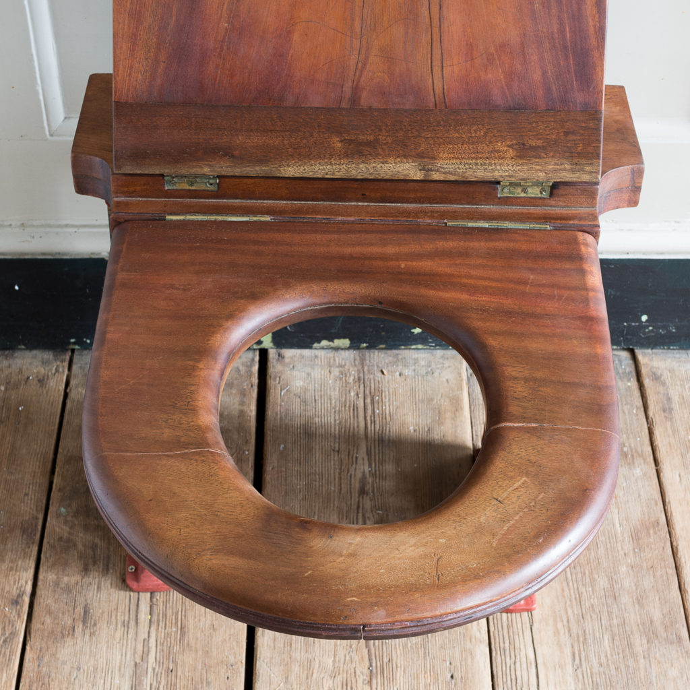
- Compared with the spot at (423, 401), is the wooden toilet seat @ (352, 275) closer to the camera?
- yes
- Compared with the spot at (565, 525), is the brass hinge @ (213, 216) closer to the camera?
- no
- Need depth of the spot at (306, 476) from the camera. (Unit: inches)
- 43.1 in from the camera.
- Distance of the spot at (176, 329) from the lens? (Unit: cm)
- 81.9 cm or so.
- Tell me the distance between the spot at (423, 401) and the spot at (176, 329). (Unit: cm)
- Around 39.0 cm.
